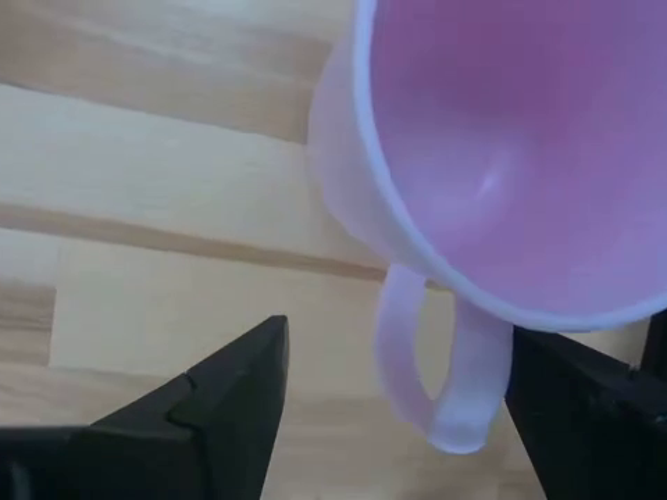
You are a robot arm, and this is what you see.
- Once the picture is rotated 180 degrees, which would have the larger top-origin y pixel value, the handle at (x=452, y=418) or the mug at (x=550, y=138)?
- the mug
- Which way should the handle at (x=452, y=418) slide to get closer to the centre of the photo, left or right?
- left
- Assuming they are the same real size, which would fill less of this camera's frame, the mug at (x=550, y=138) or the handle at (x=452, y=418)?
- the mug
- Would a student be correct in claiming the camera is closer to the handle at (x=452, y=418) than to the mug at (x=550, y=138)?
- yes
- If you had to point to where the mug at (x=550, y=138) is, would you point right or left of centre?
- right
